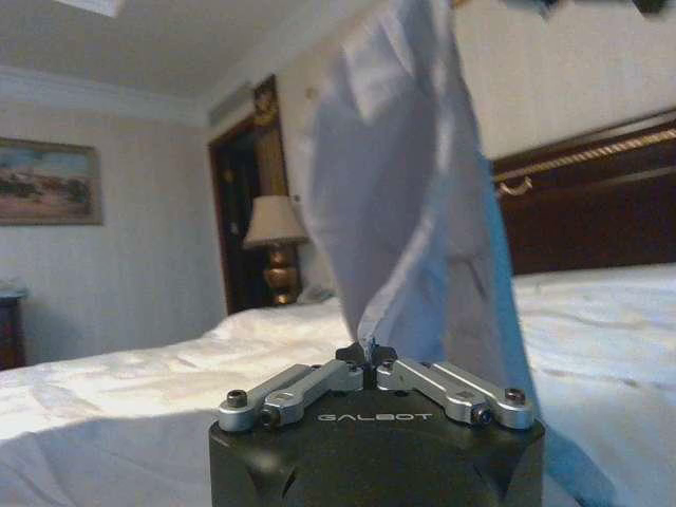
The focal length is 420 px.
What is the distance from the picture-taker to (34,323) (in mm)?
2909

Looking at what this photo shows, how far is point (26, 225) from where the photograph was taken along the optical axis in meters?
2.939

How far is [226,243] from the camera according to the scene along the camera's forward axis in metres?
3.827

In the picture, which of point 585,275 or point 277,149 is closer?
point 585,275

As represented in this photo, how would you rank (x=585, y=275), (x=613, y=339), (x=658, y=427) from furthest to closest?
(x=585, y=275) → (x=613, y=339) → (x=658, y=427)

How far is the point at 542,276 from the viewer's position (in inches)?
61.37

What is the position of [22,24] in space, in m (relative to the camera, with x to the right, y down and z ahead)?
(-1.930, -1.425, 2.517)

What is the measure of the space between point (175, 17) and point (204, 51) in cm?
43.0

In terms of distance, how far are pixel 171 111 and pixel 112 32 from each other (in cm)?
105.2

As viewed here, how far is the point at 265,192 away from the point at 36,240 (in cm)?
167.3

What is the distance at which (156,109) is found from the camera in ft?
11.966

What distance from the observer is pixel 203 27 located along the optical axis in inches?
109.58

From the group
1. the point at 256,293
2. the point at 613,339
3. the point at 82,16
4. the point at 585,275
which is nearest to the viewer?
the point at 613,339

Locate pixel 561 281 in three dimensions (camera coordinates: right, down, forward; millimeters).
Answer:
(710, 72, 1329)

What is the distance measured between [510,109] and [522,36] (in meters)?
0.298

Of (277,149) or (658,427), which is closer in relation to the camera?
(658,427)

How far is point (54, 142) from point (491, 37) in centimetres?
309.2

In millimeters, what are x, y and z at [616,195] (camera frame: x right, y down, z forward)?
(1012, -232, 1514)

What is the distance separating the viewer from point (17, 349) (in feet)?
8.060

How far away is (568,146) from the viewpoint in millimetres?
1606

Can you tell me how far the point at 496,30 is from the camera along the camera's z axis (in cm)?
183.5

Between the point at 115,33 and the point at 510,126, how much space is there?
8.379 feet

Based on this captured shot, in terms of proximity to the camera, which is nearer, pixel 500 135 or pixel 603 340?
pixel 603 340
